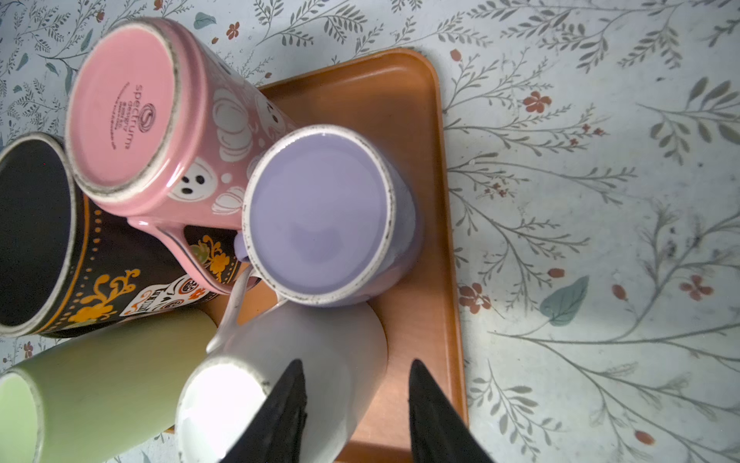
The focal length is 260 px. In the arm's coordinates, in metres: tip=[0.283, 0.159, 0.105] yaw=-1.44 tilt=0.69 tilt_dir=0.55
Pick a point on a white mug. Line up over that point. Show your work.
White mug: at (320, 361)
Spot straight below the gripper: (395, 322)
Offset right in the image ≈ -0.021 m
Offset up in the image ≈ -0.003 m
Image right, in the arm's axes = (cos(yaw), sin(yaw)) = (cos(-1.44), sin(-1.44)) = (0.130, -0.991)
Image up, in the arm's axes = (-sin(yaw), cos(yaw)) = (0.991, 0.130)
Move = offset right × image right + offset up × image up = -0.021 × (0.130, -0.991) + (-0.003) × (0.991, 0.130) = (-0.006, 0.020) m
Goal = tip + move = (0.283, 0.159) + (-0.006, 0.020) = (0.277, 0.179) m
Length of the move = √((-0.006)² + 0.020²) = 0.021 m
Lined up before the move (within 0.02 m)? 0.021 ≥ 0.02, so no
